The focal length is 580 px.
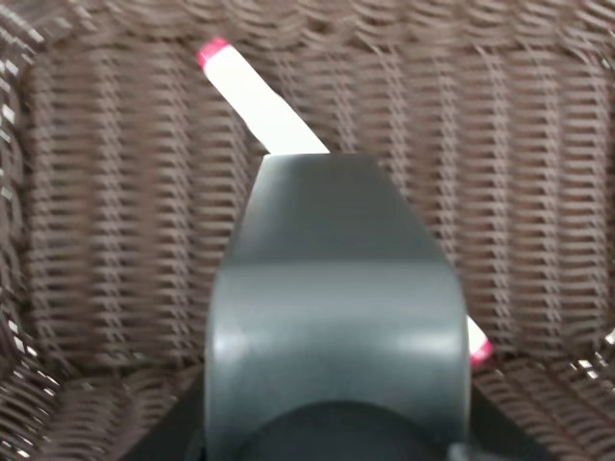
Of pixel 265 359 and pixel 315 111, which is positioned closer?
pixel 265 359

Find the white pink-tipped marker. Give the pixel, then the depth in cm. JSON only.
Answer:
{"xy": [264, 109], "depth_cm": 21.1}

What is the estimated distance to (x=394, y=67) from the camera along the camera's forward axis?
226 millimetres

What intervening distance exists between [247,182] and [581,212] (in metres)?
0.13

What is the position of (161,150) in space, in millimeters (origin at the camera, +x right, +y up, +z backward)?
(-57, 32, -218)

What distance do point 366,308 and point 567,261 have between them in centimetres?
18.6

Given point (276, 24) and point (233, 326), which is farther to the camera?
point (276, 24)

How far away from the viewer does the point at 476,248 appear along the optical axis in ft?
0.76

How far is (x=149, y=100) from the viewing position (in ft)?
0.71

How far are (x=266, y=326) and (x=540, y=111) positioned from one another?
19.3cm

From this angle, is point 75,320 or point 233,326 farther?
point 75,320

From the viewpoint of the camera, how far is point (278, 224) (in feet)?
0.32

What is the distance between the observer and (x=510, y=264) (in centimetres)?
23.5

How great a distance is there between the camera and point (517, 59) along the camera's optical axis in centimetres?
23.0

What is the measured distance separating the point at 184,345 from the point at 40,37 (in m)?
0.12

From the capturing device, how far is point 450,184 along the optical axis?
229mm

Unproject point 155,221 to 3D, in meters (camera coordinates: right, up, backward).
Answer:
(-0.059, 0.005, -0.219)

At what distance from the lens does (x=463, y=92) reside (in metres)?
0.23
